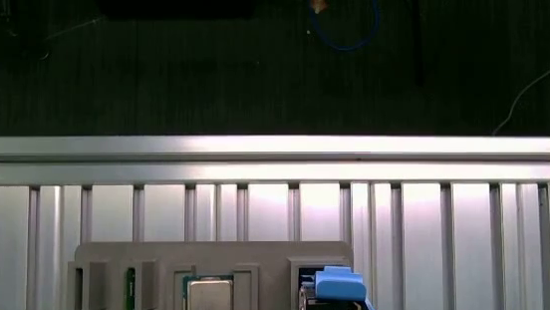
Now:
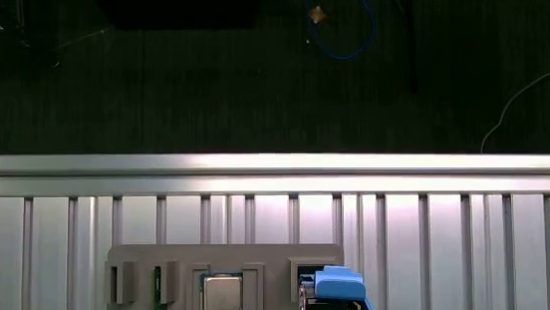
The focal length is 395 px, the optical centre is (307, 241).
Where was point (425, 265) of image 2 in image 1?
[448, 266]
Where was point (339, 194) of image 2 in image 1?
[347, 183]
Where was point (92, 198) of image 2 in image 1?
[57, 188]
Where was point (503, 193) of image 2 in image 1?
[539, 182]
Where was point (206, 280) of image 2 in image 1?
[190, 284]
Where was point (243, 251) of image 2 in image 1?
[234, 250]
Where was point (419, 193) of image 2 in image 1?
[441, 182]
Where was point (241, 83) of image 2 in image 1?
[239, 75]
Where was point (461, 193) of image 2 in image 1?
[490, 182]
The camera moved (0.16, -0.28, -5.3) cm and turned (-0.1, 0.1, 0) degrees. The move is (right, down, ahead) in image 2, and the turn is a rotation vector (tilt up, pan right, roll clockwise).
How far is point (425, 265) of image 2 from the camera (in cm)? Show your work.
Match in image 1: (448, 266)
Lens distortion: small
Corrected for the turn = (448, 266) rotated by (0.1, -0.1, 0) degrees = (447, 265)
Disparity in x = 447 - 425 = 22 px
Pixels from centre = 447 - 307 = 140 px
Depth = (focal length * move right - pixels from centre * move ahead) / disparity = (395 * 0.16 - 140 * (-5.3)) / 22 = (63.2 - (-742)) / 22 = 805.2 / 22 = 36.6 cm
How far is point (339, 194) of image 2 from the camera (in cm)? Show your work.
Match in image 1: (347, 183)
Lens distortion: small
Corrected for the turn = (347, 183) rotated by (0.1, -0.1, 0) degrees = (346, 182)
Disparity in y = 182 - 194 = -12 px
Pixels from centre = 182 - 241 = -59 px
Depth = (focal length * move down - pixels from centre * move ahead) / disparity = (395 * (-0.28) - (-59) * (-5.3)) / (-12) = (-110.6 - 312.7) / (-12) = -423.3 / (-12) = 35.3 cm
